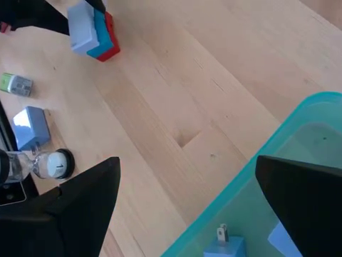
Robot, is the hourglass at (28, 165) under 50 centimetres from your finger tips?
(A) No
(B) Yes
B
